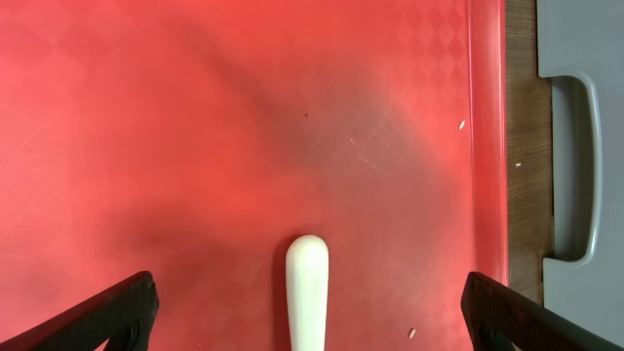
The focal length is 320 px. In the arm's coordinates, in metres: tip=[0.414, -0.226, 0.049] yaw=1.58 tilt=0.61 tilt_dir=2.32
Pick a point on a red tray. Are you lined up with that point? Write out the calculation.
Red tray: at (224, 127)
Spot straight below the gripper: (254, 242)
Error right in the picture ≈ -0.014 m
Error up in the picture ≈ 0.052 m
Picture right, in the arm's axes = (cos(yaw), sin(yaw)) = (cos(1.58), sin(1.58)) = (-0.009, 1.000)
Picture up, in the arm's axes = (-sin(yaw), cos(yaw)) = (-1.000, -0.009)
Move = error right × picture right + error up × picture up = -0.014 × (-0.009, 1.000) + 0.052 × (-1.000, -0.009) = (-0.052, -0.014) m
Target = tip + move = (0.414, -0.226) + (-0.052, -0.014) = (0.362, -0.240) m
Length of the move = √((-0.052)² + (-0.014)²) = 0.054 m
Lined up (within 0.02 m)? 0.054 ≥ 0.02, so no
